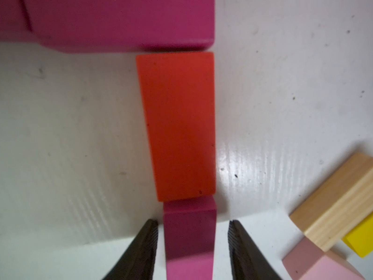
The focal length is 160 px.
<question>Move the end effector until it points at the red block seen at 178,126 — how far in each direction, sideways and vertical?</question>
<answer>0.006 meters to the left, 0.063 meters up</answer>
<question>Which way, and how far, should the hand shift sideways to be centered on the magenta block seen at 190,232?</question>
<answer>0.002 meters to the left</answer>
